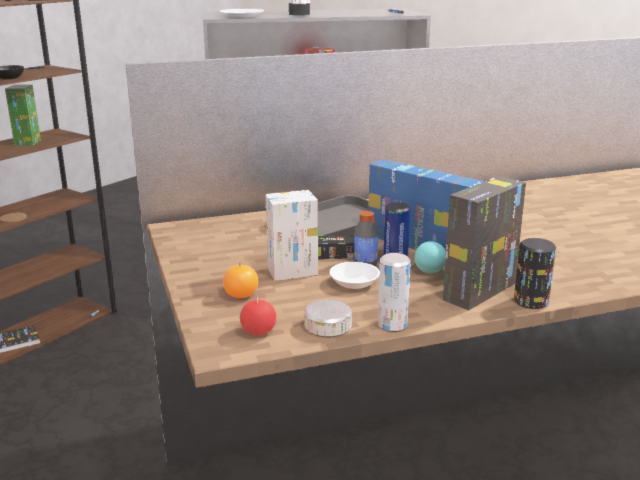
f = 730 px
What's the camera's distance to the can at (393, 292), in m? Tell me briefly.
Looks like 1.27 metres.
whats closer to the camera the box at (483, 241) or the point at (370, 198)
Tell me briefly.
I'd say the box at (483, 241).
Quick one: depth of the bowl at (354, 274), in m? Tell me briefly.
Depth: 1.51 metres.
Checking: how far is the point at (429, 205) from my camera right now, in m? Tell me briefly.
1.59 metres from the camera.
